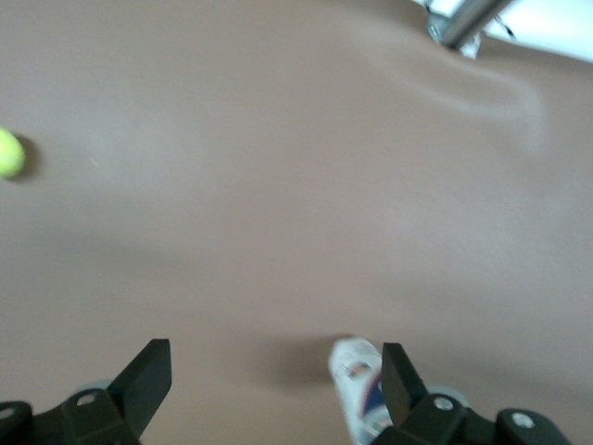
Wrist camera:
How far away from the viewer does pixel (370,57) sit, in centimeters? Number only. 52.7
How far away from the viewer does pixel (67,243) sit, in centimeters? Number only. 51.9
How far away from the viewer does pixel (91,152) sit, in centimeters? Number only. 51.7
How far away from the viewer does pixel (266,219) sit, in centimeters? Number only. 52.9
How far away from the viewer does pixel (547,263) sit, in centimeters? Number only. 54.8
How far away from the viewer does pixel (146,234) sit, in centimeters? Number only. 52.3
